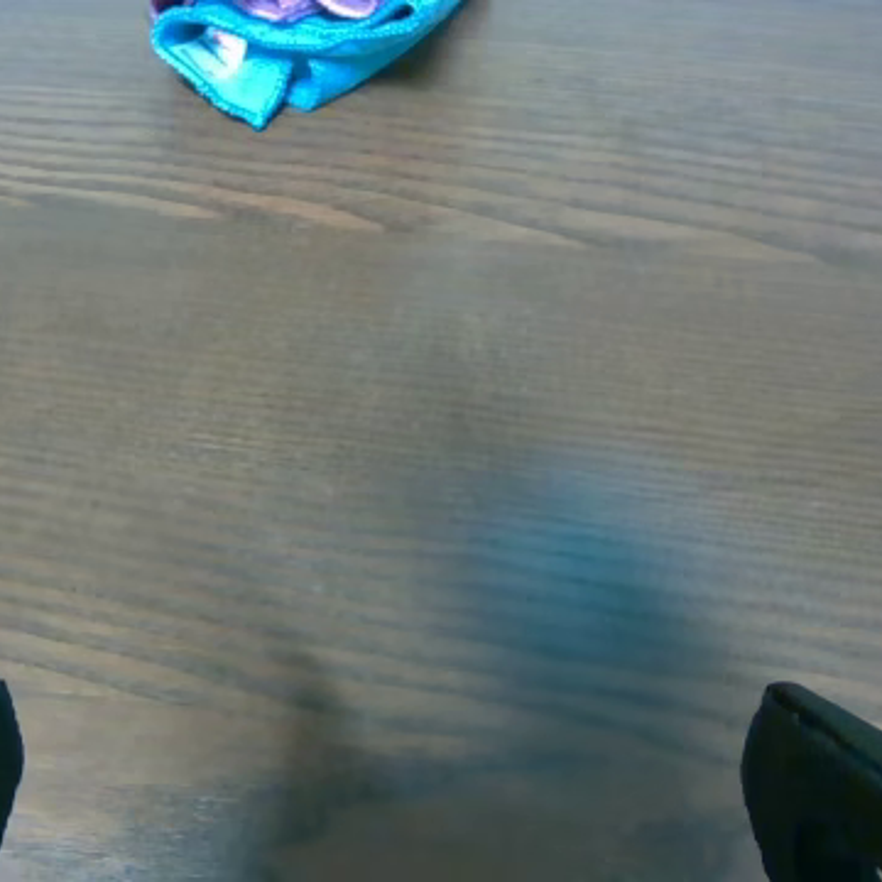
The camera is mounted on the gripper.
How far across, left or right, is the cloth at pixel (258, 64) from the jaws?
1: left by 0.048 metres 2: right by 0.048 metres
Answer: 1
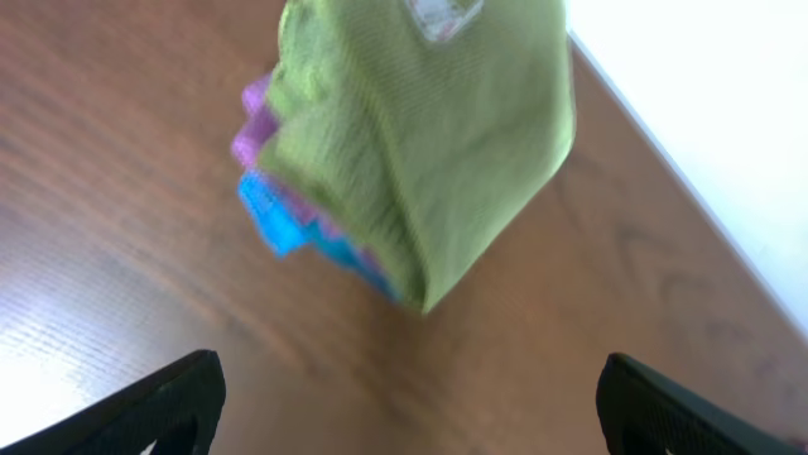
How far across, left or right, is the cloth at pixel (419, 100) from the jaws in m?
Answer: right by 0.006 metres
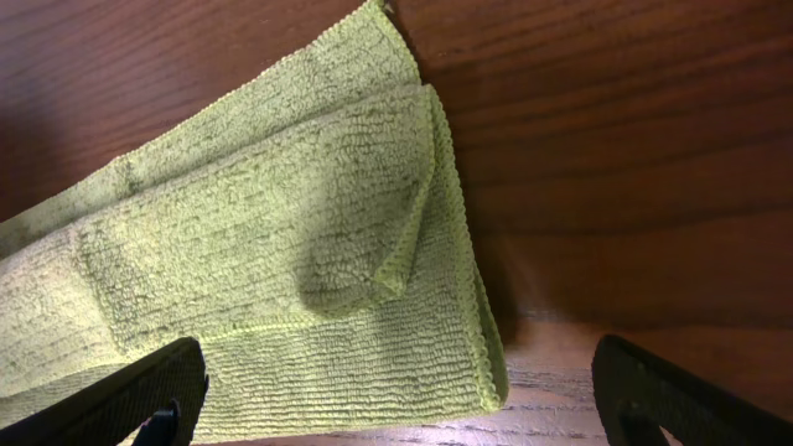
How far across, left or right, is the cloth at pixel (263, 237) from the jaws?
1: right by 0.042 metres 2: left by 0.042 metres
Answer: 2
